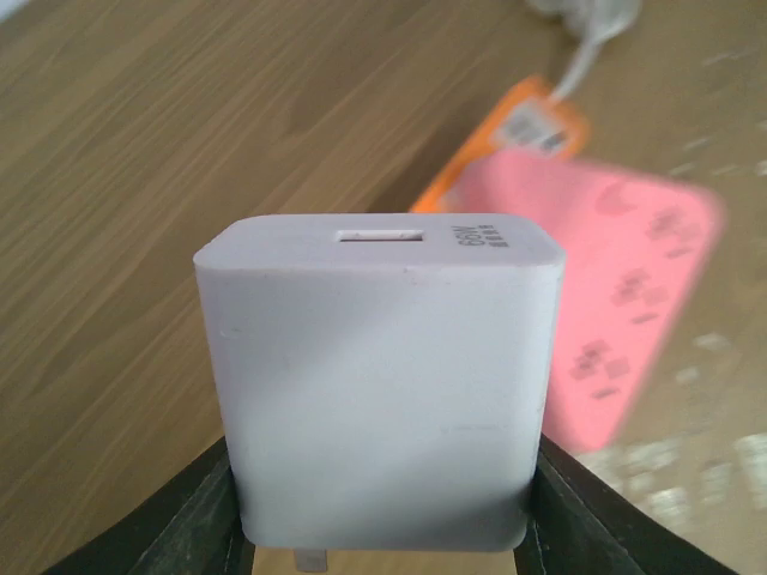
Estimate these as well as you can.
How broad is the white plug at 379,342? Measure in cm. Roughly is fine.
5 cm
